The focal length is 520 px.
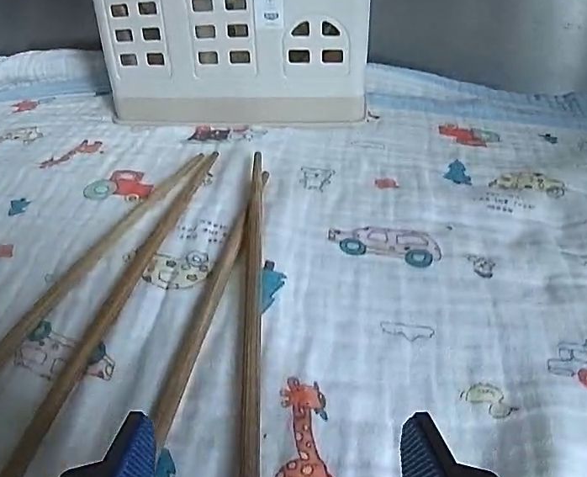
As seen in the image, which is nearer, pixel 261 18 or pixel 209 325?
pixel 209 325

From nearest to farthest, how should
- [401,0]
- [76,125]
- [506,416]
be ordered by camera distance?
[506,416], [76,125], [401,0]

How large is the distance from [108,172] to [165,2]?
0.395ft

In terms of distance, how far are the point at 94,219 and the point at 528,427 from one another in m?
0.239

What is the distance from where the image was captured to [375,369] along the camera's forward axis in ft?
0.634

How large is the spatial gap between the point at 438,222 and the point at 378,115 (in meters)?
0.136

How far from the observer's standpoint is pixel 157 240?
0.252 m

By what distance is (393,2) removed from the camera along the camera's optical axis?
41.7cm

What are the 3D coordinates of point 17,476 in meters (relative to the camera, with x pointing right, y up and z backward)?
(-0.098, -0.082, -0.150)

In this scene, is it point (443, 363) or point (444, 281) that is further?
point (444, 281)

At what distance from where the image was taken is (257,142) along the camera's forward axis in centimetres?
33.7

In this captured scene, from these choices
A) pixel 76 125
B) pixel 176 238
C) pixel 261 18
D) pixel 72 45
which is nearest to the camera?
pixel 176 238

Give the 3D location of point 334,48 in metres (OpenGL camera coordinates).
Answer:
(0.028, 0.127, -0.329)

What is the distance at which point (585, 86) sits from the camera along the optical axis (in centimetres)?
42.6

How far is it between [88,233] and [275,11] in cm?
18.0

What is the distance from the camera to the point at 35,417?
0.557 ft

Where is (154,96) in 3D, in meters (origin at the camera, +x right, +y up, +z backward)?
(-0.100, 0.105, -0.360)

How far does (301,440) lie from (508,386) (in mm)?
83

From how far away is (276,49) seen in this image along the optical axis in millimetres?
329

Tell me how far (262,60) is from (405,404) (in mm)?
245

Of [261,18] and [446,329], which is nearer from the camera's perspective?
[446,329]

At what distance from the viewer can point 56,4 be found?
447mm

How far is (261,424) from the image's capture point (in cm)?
17.3
